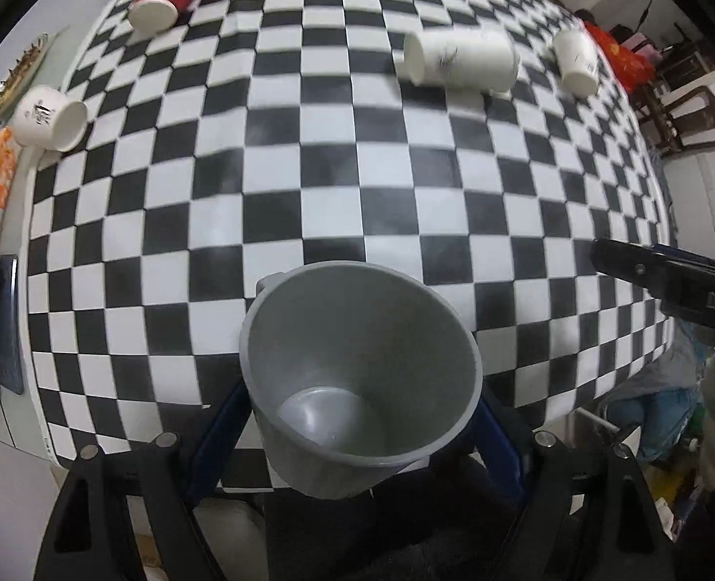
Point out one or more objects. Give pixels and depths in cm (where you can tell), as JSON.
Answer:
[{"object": "white cup", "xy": [50, 118]}, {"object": "checkered table", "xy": [352, 181], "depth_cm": 22.2}, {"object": "grey plastic cup", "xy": [360, 378], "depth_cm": 15.0}]

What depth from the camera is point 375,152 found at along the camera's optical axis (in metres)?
0.23

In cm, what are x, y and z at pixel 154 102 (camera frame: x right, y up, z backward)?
(-19.1, 17.9, -19.5)

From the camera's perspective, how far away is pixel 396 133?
0.748 feet

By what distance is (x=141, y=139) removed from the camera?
7.64 inches

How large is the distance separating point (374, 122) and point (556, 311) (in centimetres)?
24.3

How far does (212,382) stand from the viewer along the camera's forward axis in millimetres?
202

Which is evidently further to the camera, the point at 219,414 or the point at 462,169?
the point at 462,169

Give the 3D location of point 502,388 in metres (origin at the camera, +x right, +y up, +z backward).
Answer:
(0.130, -0.087, -0.238)

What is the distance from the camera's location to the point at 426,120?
232 millimetres

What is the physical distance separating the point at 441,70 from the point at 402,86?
45 millimetres

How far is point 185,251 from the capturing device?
0.661 ft

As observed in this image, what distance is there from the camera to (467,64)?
0.19 meters

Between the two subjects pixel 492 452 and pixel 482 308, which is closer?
pixel 492 452

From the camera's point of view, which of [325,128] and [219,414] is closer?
[219,414]

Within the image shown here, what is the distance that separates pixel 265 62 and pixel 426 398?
11.65 inches

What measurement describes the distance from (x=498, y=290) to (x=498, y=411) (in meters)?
0.17

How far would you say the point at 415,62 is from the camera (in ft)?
0.67
